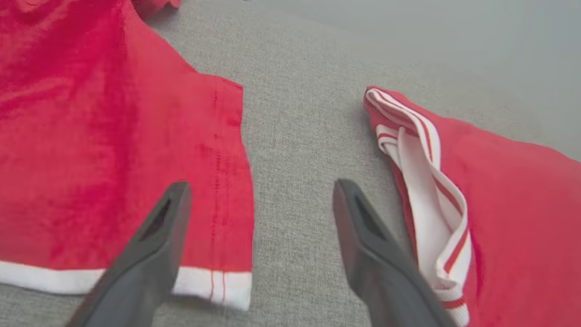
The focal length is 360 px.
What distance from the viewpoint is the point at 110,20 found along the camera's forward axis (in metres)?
0.200

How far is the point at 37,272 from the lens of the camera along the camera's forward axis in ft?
0.423

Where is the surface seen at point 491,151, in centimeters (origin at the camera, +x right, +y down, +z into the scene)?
(12.5, -0.7, 23.5)

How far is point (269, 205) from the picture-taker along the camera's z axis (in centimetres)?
18.5

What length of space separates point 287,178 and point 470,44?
646 millimetres

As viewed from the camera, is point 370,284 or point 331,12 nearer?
point 370,284

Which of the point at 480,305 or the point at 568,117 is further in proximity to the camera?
the point at 568,117

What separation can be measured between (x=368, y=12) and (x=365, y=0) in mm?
23

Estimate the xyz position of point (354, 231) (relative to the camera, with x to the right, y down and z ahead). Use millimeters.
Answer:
(15, 17, 89)

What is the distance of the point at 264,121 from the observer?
8.80 inches

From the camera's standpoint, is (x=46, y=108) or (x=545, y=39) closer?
(x=46, y=108)

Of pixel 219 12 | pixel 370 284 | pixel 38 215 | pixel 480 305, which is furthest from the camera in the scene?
pixel 219 12

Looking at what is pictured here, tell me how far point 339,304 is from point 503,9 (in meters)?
0.685

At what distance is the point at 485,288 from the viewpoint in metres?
0.174

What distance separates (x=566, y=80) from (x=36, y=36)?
0.901m

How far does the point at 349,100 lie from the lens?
27.4 centimetres

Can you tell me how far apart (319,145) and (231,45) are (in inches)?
4.50

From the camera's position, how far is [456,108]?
1.073 feet

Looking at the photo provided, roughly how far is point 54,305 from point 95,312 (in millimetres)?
91

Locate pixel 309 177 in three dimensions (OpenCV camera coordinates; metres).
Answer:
(0.010, 0.008, 0.207)

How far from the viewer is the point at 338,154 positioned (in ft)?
0.749

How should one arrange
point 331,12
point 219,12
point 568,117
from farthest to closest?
point 568,117 > point 331,12 > point 219,12

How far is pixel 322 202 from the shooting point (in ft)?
0.651
